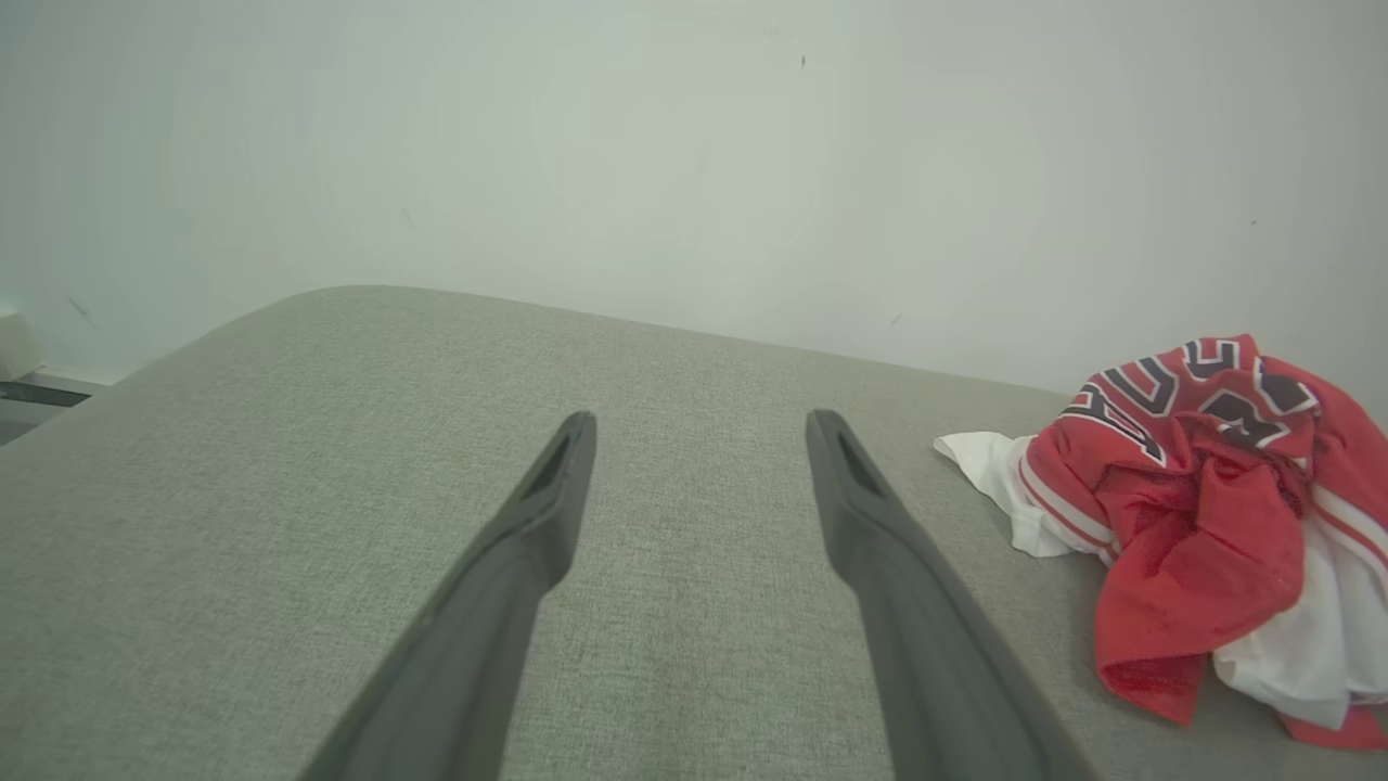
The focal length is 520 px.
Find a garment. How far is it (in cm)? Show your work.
Location: (1202, 475)
Endpoints: (1162, 354), (1162, 715)
Span in pixels = 715 - 354 = 361 px
Real span ~ 16.2 cm
Depth = focal length * real span / span in pixels = 520 * 16.2 / 361 = 23.3 cm
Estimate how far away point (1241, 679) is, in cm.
18.4
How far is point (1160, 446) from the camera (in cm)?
24.3
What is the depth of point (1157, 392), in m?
0.247
